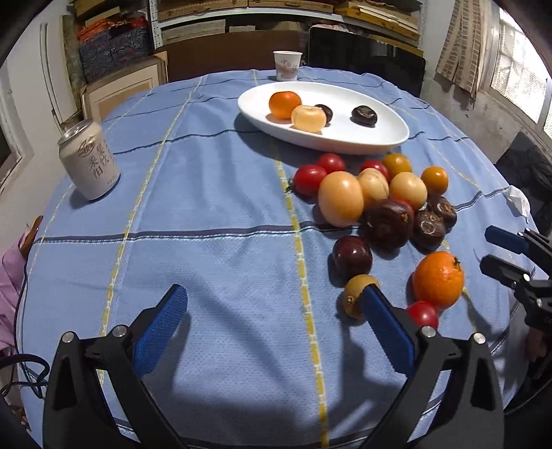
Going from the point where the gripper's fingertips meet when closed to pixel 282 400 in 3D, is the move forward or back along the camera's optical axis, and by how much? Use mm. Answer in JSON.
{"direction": "back", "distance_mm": 35}

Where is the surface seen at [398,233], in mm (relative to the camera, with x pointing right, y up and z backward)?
(95, -4, -141)

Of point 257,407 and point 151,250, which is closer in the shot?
point 257,407

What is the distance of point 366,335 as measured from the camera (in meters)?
0.120

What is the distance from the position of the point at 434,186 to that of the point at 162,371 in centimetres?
30.6

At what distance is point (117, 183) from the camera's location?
211mm

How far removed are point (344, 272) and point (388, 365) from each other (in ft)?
0.247

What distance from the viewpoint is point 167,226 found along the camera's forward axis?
17.3cm

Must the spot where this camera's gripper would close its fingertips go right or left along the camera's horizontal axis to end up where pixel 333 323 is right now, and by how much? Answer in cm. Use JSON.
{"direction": "right", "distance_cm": 4.0}

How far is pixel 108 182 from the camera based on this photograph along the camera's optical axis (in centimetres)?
19.6

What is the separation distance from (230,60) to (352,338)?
1403 mm

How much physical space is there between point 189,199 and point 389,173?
206mm

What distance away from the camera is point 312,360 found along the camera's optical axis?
4.40 inches

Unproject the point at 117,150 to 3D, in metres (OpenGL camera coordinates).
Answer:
(-0.248, 0.123, -0.256)

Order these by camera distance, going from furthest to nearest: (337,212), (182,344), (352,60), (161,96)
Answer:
(352,60) > (161,96) > (337,212) > (182,344)

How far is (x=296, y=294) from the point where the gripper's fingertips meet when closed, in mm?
22

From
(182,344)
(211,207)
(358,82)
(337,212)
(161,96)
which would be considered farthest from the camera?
(358,82)

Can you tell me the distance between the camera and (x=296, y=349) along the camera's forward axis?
0.382 ft

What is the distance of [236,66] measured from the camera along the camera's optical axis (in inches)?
39.51

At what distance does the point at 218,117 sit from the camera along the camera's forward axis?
0.299 meters

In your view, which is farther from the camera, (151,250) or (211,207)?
(211,207)

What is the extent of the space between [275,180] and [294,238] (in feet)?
0.230

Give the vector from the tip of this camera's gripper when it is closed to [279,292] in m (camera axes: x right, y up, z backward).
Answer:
(0.005, -0.009, -0.010)

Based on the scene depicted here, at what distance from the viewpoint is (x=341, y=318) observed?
0.128m

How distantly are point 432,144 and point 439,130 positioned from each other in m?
0.116

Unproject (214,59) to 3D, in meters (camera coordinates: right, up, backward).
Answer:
(-0.347, 1.005, -0.937)
